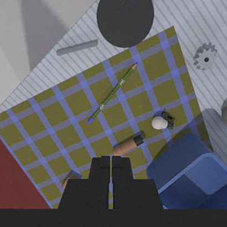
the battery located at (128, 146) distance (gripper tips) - 24 cm
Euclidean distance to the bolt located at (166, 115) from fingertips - 26 cm
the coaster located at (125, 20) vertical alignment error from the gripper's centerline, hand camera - Up: 13 cm
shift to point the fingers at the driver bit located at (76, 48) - Left: 6 cm and up: 9 cm
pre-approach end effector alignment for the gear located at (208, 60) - Right: 16 cm and up: 7 cm
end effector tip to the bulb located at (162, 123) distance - 24 cm
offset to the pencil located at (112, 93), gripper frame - Right: 0 cm, up: 1 cm and forward: 24 cm
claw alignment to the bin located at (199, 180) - Right: 19 cm and down: 18 cm
